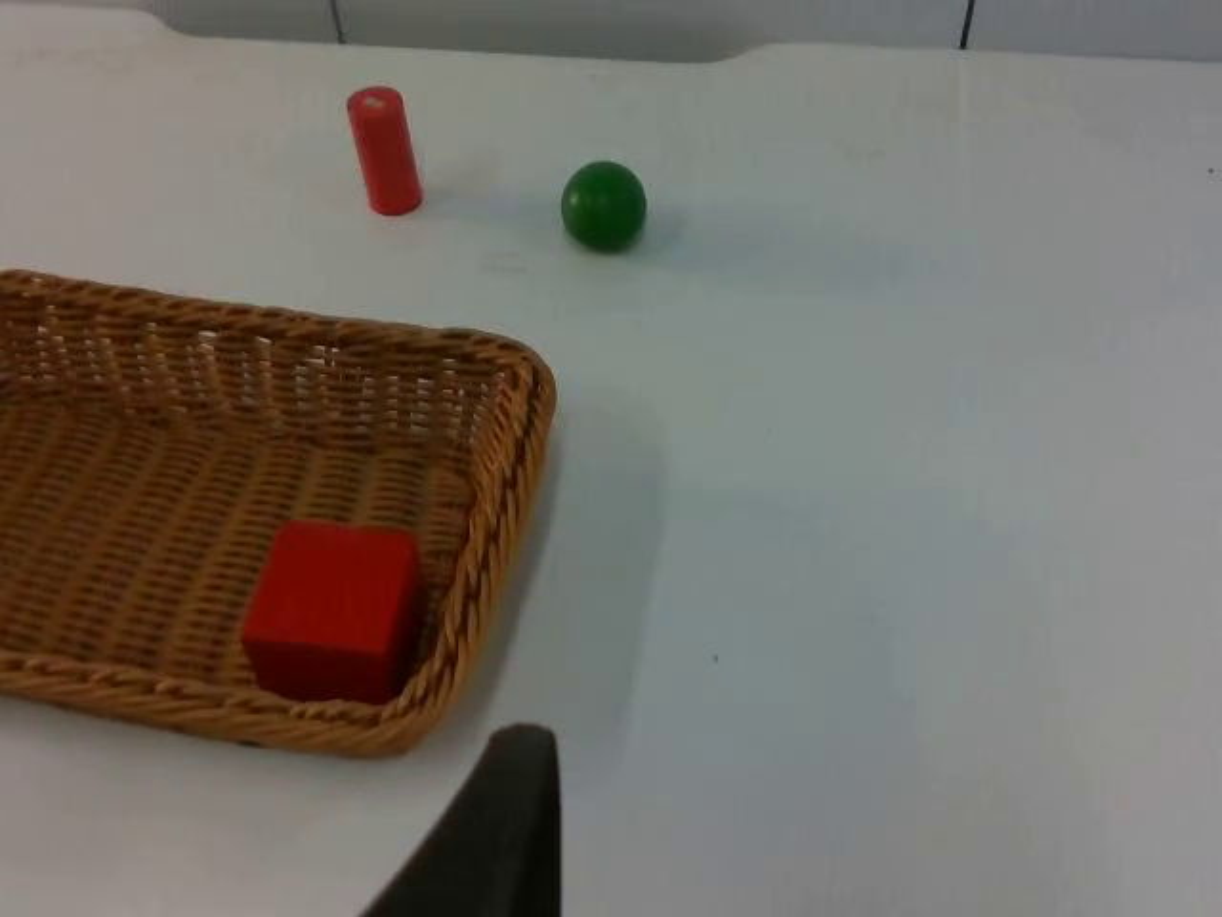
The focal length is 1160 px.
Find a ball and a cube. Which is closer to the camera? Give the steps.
Ball: pixel (606, 203), depth ≈ 57.9 cm
Cube: pixel (335, 608), depth ≈ 38.8 cm
Compare the depths: 38.8 < 57.9
Answer: cube
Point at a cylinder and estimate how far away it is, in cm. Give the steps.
Position in the image: (384, 151)
Edge pixels: (371, 86), (397, 215)
Apparent size = sqrt((397 - 371)^2 + (215 - 86)^2) = 132 px
Actual size ≈ 6.8 cm
Depth = focal length * actual size / apparent size = 1160 * 6.8 / 132 = 59.8 cm
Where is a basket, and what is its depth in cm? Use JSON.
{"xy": [501, 501], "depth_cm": 42.7}
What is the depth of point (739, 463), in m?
0.51
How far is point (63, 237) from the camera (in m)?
0.63
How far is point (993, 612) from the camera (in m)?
0.45
